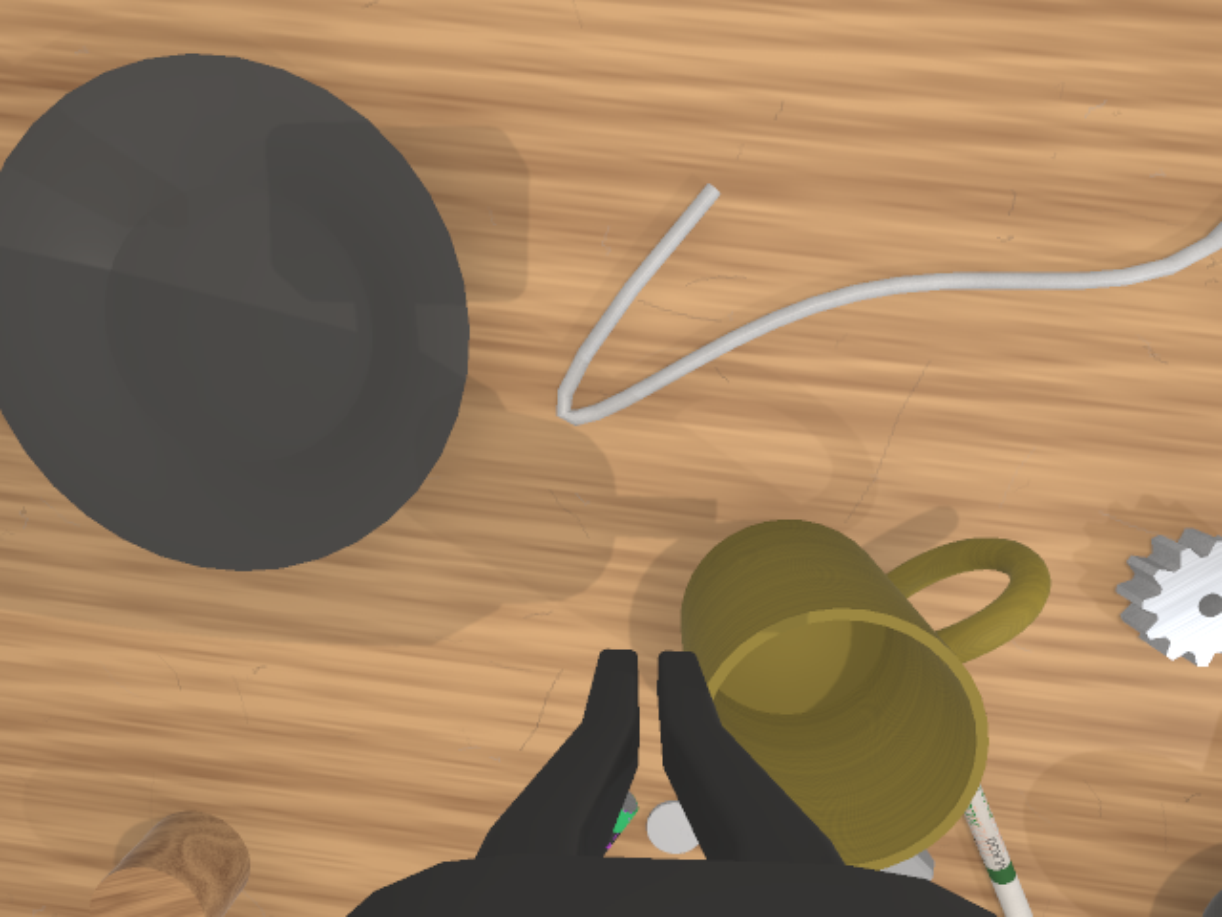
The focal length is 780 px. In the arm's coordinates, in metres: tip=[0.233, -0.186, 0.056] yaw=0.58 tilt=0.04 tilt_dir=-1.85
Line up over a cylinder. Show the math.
Cylinder: pixel (176, 872)
Where the gripper would land: (649, 517)
Offset right in the picture ~ -0.165 m
Offset up in the picture ~ -0.129 m
Picture right, in the arm's axes = (cos(yaw), sin(yaw)) = (cos(0.58), sin(0.58)) = (0.836, 0.548)
Picture up, in the arm's axes = (-sin(yaw), cos(yaw)) = (-0.548, 0.836)
Move = offset right * picture right + offset up * picture up = -0.165 * (0.836, 0.548) + (-0.129) * (-0.548, 0.836) = (-0.067, -0.198) m
New position = tip + move = (0.233, -0.186) + (-0.067, -0.198) = (0.166, -0.384) m
Length of the move = sqrt((-0.067)**2 + (-0.198)**2) = 0.209 m
Lined up before moving (within 0.02 m)? 0.209 >= 0.02, so no
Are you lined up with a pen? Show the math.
Pen: pixel (995, 858)
Where the gripper would land: (649, 517)
Offset right in the picture ~ 0.129 m
Offset up in the picture ~ -0.120 m
Picture right, in the arm's axes = (cos(yaw), sin(yaw)) = (cos(0.58), sin(0.58)) = (0.836, 0.548)
Picture up, in the arm's axes = (-sin(yaw), cos(yaw)) = (-0.548, 0.836)
Move = offset right * picture right + offset up * picture up = 0.129 * (0.836, 0.548) + (-0.120) * (-0.548, 0.836) = (0.174, -0.030) m
New position = tip + move = (0.233, -0.186) + (0.174, -0.030) = (0.407, -0.216) m
Length of the move = sqrt(0.174**2 + (-0.030)**2) = 0.177 m
Lined up (within 0.02 m)? 0.177 >= 0.02, so no
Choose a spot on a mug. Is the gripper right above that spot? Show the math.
Mug: pixel (854, 682)
Where the gripper would land: (649, 517)
Offset right in the picture ~ 0.075 m
Offset up in the picture ~ -0.057 m
Picture right, in the arm's axes = (cos(yaw), sin(yaw)) = (cos(0.58), sin(0.58)) = (0.836, 0.548)
Picture up, in the arm's axes = (-sin(yaw), cos(yaw)) = (-0.548, 0.836)
Move = offset right * picture right + offset up * picture up = 0.075 * (0.836, 0.548) + (-0.057) * (-0.548, 0.836) = (0.094, -0.007) m
New position = tip + move = (0.233, -0.186) + (0.094, -0.007) = (0.327, -0.193) m
Length of the move = sqrt(0.094**2 + (-0.007)**2) = 0.094 m
Lined up (within 0.02 m)? 0.094 >= 0.02, so no
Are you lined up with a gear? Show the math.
Gear: pixel (1179, 597)
Where the gripper would land: (649, 517)
Offset right in the picture ~ 0.173 m
Offset up in the picture ~ -0.017 m
Picture right, in the arm's axes = (cos(yaw), sin(yaw)) = (cos(0.58), sin(0.58)) = (0.836, 0.548)
Picture up, in the arm's axes = (-sin(yaw), cos(yaw)) = (-0.548, 0.836)
Move = offset right * picture right + offset up * picture up = 0.173 * (0.836, 0.548) + (-0.017) * (-0.548, 0.836) = (0.154, 0.081) m
New position = tip + move = (0.233, -0.186) + (0.154, 0.081) = (0.387, -0.105) m
Length of the move = sqrt(0.154**2 + 0.081**2) = 0.174 m
Lined up (within 0.02 m)? 0.174 >= 0.02, so no
